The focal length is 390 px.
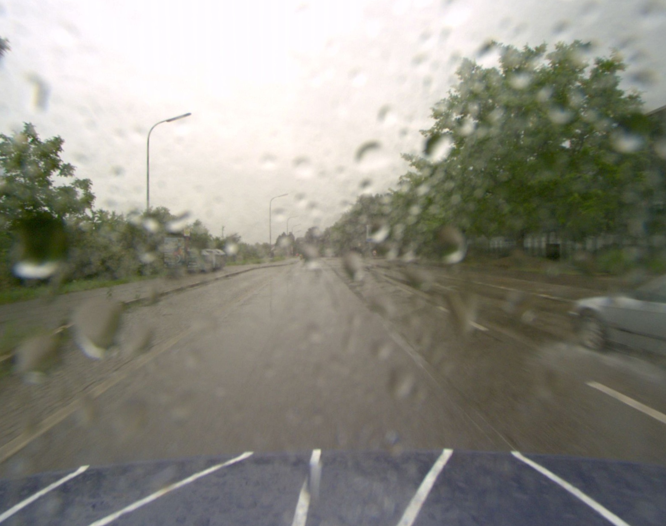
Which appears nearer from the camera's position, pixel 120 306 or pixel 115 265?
pixel 120 306

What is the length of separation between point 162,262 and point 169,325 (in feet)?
64.4

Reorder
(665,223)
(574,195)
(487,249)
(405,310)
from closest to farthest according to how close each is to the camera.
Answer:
(405,310)
(574,195)
(665,223)
(487,249)

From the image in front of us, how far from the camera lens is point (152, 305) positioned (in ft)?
40.9

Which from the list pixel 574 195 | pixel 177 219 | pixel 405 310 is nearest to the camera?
pixel 405 310

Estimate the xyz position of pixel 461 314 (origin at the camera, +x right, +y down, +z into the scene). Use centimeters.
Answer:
(314, 127, 976)

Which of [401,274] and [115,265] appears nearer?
[115,265]

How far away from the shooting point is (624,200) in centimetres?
2903

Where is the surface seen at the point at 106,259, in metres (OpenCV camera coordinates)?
(-11.90, -0.17, 19.84)

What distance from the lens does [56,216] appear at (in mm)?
16813

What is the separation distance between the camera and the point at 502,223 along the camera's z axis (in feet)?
104

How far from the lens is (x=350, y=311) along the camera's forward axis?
1065cm

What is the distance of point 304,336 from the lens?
7.52m

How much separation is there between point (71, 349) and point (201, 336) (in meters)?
2.25

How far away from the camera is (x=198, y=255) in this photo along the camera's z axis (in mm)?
24886

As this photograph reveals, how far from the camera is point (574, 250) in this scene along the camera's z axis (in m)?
34.5

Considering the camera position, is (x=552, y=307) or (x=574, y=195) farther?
(x=574, y=195)

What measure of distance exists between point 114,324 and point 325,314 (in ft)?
17.0

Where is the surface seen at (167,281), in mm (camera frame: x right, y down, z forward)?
(-8462, 950, 19413)

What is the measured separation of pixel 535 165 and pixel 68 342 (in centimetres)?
2286

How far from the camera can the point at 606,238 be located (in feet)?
100

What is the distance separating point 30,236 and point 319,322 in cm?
1694

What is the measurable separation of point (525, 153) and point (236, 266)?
25.3m
